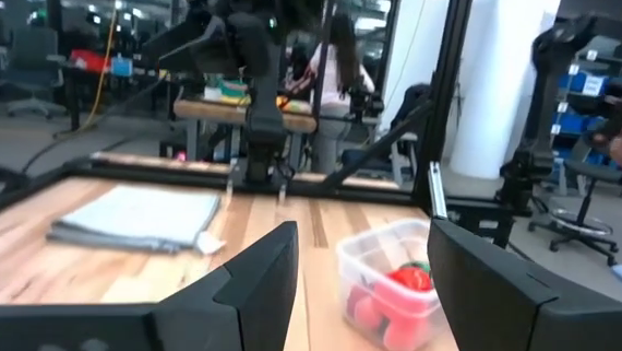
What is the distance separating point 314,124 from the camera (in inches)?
82.22

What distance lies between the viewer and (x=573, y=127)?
4316 millimetres

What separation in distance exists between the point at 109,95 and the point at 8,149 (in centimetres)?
110.0

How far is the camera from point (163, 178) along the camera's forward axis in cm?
73.6

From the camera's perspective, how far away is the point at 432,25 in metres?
4.351

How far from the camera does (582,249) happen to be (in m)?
3.047

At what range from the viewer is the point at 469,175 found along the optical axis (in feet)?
15.148

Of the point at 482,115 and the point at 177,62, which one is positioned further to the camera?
the point at 482,115

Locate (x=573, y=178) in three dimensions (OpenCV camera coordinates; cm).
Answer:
(280.1, 3.5, 359.5)

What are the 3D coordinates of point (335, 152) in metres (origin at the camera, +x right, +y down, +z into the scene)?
(0.173, -0.159, 2.446)

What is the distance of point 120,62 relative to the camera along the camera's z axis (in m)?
3.723

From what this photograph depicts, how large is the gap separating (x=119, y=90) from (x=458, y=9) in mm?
3953

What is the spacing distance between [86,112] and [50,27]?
98.8cm

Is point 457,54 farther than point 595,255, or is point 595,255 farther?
point 595,255

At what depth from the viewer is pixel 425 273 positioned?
1.170ft

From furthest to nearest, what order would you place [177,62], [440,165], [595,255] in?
[595,255]
[440,165]
[177,62]

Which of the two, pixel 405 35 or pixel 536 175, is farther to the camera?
pixel 405 35

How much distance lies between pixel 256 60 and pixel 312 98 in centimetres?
191.4

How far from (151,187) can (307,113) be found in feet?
5.200

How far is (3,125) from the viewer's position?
3724mm

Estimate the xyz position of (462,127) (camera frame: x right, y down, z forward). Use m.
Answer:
(2.041, -0.648, 4.649)

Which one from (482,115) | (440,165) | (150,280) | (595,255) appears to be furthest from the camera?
(482,115)

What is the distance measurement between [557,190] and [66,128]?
17.399ft
